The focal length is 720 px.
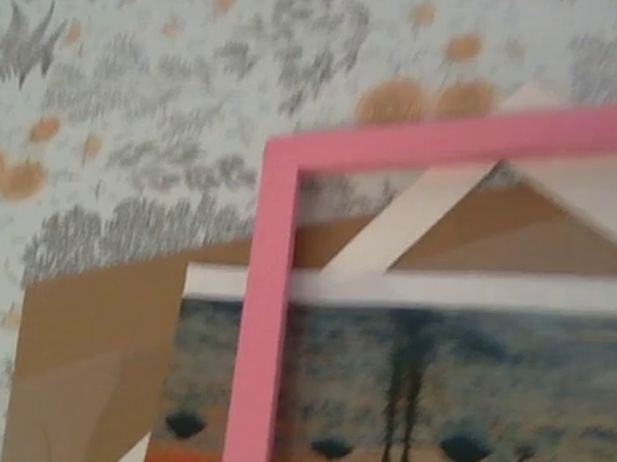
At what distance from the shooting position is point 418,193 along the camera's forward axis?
1.195 ft

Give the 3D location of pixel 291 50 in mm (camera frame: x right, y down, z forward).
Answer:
(-10, -110, 445)

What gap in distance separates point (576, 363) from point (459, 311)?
5.6cm

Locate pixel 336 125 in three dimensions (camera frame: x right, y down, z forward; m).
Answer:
(0.016, -0.059, 0.406)

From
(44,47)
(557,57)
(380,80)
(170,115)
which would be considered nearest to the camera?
(557,57)

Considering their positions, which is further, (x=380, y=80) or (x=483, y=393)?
(x=380, y=80)

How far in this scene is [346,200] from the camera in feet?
1.246

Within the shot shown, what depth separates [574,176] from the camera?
34.3 cm

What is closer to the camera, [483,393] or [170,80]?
[483,393]

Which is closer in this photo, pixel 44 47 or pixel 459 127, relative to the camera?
pixel 459 127

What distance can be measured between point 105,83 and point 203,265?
0.554ft

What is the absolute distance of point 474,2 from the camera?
1.374 feet

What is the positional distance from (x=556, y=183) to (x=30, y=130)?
0.338m

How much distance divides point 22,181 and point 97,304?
0.119m

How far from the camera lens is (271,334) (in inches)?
13.07

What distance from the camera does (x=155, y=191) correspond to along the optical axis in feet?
1.390

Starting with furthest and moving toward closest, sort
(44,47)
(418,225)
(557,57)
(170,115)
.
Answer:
(44,47) > (170,115) > (557,57) > (418,225)

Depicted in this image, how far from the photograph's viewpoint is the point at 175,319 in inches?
14.69

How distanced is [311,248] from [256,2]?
0.192 meters

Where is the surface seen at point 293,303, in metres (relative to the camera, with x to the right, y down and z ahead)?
(-0.007, 0.036, 0.356)

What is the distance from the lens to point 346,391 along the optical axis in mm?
326

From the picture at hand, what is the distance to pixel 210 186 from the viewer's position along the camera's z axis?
413mm

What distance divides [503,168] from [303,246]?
10.9 cm
